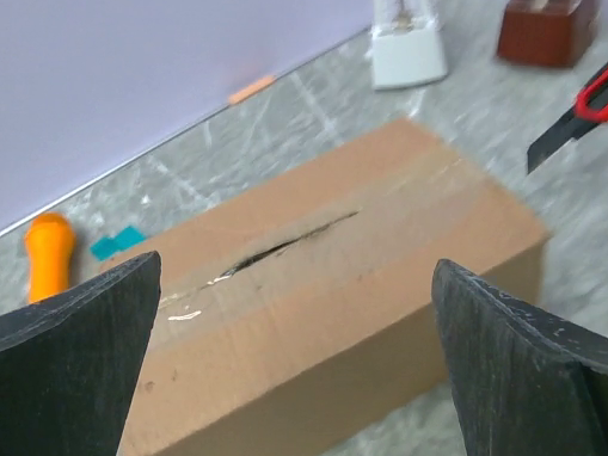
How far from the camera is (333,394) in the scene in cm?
28.0

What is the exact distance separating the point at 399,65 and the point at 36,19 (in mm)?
425

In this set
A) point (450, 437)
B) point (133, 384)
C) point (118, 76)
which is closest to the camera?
point (133, 384)

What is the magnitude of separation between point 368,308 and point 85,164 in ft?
1.71

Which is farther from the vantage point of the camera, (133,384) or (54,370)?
(133,384)

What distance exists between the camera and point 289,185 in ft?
1.17

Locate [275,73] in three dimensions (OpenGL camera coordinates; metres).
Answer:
(-0.044, 0.240, -0.717)

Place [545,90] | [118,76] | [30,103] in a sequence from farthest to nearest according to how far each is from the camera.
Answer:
1. [118,76]
2. [30,103]
3. [545,90]

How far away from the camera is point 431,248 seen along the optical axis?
281 millimetres

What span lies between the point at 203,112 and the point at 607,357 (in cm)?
67.1

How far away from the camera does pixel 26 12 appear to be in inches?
20.16

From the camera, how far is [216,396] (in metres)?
0.26

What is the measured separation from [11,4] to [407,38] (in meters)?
0.45

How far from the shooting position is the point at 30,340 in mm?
83

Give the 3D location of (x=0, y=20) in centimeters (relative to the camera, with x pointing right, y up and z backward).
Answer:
(-33.1, 22.6, -50.4)

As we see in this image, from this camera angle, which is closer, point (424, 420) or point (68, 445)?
point (68, 445)

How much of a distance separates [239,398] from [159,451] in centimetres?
4.8

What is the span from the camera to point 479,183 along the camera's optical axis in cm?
30.6

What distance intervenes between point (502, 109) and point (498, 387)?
48.8 centimetres

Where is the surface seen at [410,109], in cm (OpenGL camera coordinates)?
(12.9, 14.4, -55.9)

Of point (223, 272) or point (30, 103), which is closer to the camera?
point (223, 272)

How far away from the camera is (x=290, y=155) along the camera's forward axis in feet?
1.83

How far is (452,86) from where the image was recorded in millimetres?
567
